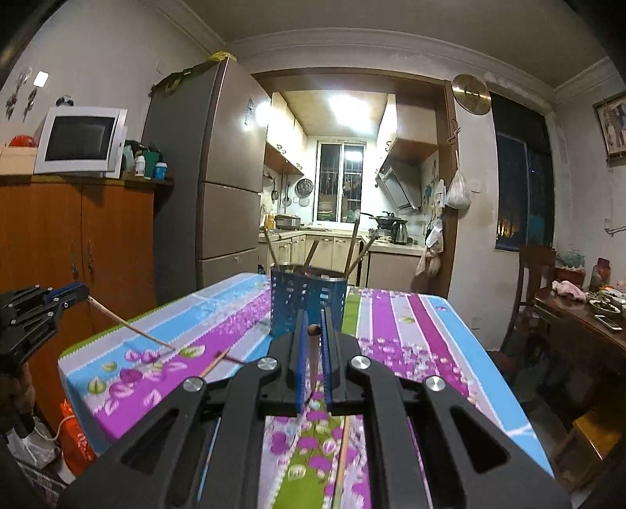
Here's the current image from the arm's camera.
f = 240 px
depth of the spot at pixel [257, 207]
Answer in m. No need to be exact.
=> It's roughly 1.48 meters from the lens.
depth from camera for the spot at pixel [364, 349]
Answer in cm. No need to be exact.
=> About 44 centimeters from the camera.
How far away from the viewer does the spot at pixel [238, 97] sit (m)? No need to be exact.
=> Depth: 1.02 meters.
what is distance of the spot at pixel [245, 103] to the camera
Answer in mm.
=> Estimated at 1100 millimeters.
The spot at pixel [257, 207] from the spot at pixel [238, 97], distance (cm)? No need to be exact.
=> About 70 centimeters.
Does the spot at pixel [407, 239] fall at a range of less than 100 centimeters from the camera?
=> No
